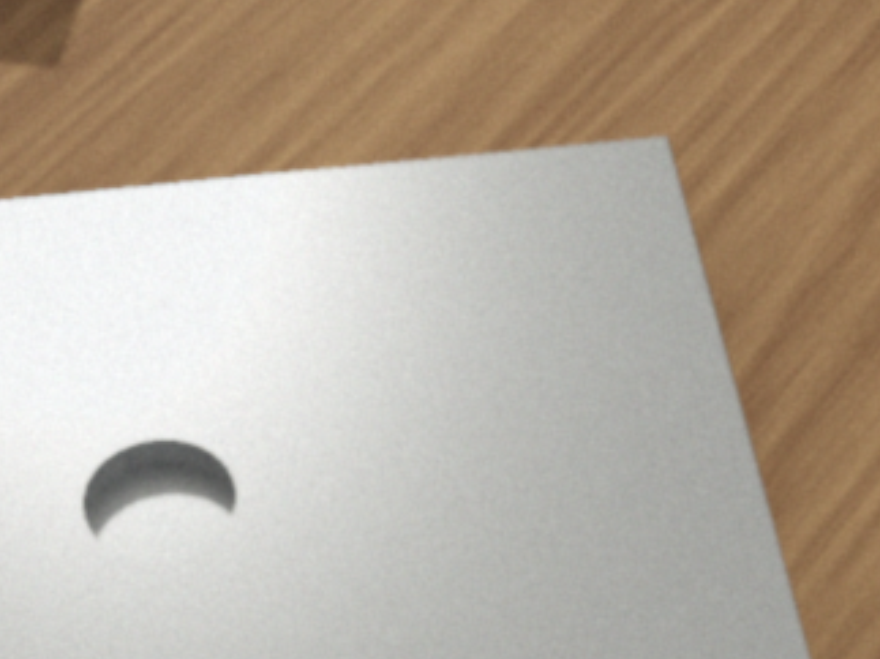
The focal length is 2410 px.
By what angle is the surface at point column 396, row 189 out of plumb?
90°

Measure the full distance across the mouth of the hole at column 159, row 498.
1.8 centimeters

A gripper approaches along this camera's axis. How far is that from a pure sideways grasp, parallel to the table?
49°

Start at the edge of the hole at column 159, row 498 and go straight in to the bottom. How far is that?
0.5 centimeters

